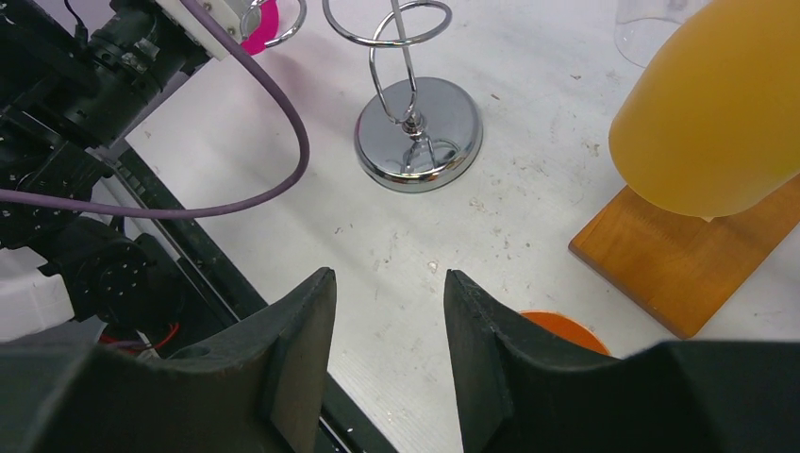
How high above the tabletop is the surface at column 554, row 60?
about 0.0cm
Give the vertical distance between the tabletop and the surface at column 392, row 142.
about 1.8cm
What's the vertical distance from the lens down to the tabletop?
about 39.7cm
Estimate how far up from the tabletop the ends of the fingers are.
about 25.6cm
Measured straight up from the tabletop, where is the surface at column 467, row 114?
about 1.8cm
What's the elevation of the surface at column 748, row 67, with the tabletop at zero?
about 26.2cm
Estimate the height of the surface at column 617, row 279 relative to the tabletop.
about 1.8cm
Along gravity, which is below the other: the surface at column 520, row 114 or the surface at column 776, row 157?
the surface at column 520, row 114
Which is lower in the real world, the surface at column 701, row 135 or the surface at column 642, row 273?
the surface at column 642, row 273
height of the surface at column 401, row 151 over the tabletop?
about 1.8cm
